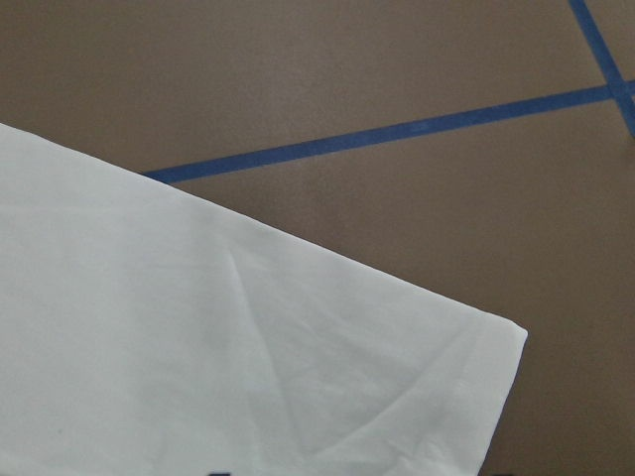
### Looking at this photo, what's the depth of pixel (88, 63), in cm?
29.2 cm

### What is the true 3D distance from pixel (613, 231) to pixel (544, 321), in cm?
6.4 cm

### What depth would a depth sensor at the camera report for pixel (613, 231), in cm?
24.1 cm

